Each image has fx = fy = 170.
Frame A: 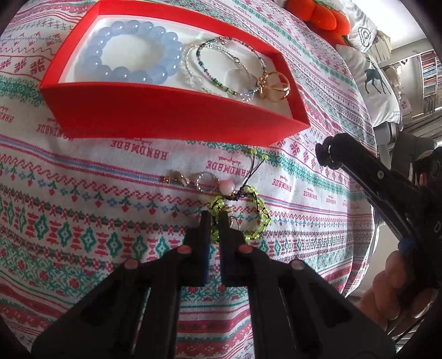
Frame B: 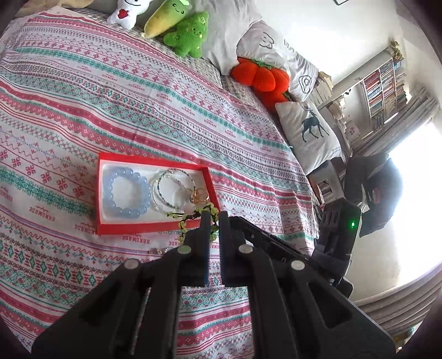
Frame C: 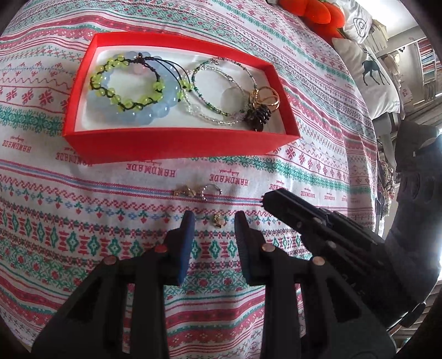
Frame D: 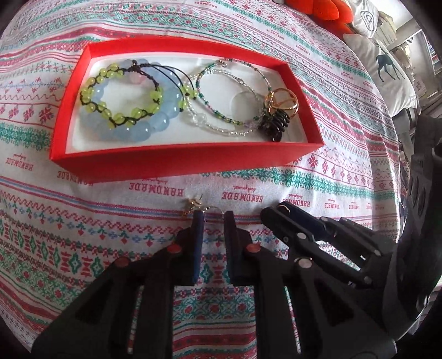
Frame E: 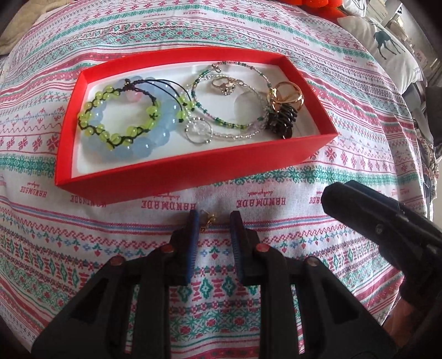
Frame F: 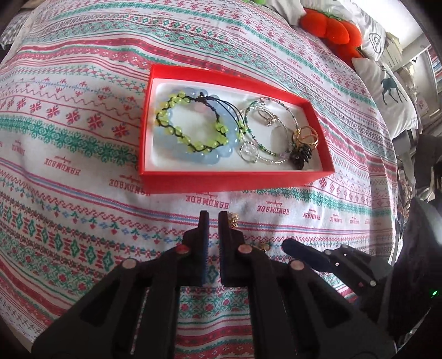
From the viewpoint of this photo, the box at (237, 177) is 0.111 metres away.
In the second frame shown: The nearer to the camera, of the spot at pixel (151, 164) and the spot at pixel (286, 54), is the spot at pixel (151, 164).
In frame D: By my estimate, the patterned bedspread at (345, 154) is 0.217 metres from the camera.
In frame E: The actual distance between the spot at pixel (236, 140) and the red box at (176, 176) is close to 0.043 metres.
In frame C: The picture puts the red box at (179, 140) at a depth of 0.104 metres.
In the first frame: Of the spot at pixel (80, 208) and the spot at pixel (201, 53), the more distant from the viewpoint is the spot at pixel (201, 53).
